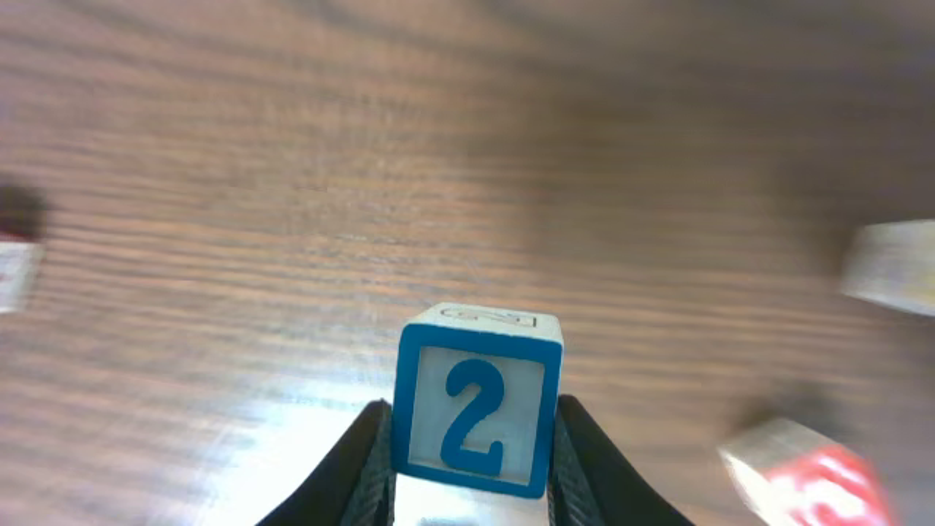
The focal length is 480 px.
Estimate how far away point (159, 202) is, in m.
0.20
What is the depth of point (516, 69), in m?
0.19
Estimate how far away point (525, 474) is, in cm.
8.2
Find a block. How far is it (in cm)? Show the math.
Position in the image: (478, 364)
Opposite edges: (395, 388), (553, 408)
Size in pixels = sqrt((553 - 395)^2 + (408 - 388)^2) = 159 px
Real size ≈ 2.8 cm
Distance = focal length * real size / size in pixels = 480 * 2.8 / 159 = 8.5 cm
